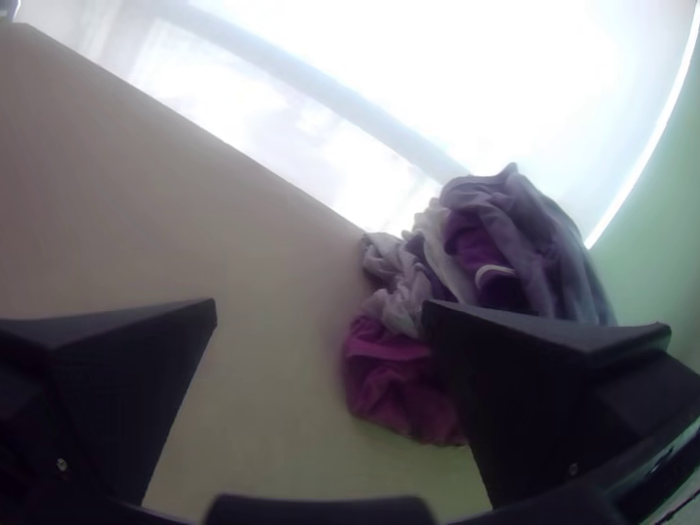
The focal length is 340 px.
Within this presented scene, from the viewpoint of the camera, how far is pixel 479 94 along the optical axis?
572mm

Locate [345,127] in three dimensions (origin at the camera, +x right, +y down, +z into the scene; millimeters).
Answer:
(-6, -270, 634)

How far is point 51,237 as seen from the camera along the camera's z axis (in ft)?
0.577

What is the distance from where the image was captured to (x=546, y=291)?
0.786 ft

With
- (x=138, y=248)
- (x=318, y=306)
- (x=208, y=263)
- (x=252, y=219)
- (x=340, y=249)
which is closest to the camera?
(x=138, y=248)

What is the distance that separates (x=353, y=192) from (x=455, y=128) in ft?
0.831

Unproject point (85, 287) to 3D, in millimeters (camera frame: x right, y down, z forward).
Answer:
(-179, 23, 176)

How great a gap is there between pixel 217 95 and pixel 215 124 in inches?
2.60

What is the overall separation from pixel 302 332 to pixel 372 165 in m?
0.463

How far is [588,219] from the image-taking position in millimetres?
656

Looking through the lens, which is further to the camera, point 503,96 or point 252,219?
point 503,96

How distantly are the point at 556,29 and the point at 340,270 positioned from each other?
2.203 ft

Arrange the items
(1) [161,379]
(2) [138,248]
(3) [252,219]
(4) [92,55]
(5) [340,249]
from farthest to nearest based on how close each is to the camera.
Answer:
1. (4) [92,55]
2. (5) [340,249]
3. (3) [252,219]
4. (2) [138,248]
5. (1) [161,379]

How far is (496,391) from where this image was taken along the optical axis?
0.225ft

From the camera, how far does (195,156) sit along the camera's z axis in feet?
1.362

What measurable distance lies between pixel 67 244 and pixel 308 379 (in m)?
0.216

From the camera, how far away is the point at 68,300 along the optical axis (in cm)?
15.9

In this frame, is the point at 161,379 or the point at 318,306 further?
the point at 318,306

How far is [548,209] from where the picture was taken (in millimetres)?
296

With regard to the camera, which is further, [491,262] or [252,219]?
[252,219]

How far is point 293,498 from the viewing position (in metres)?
0.164

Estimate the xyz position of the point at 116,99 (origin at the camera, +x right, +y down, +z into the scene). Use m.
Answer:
(-0.372, -0.251, 0.388)

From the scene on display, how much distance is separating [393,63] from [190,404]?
641 millimetres
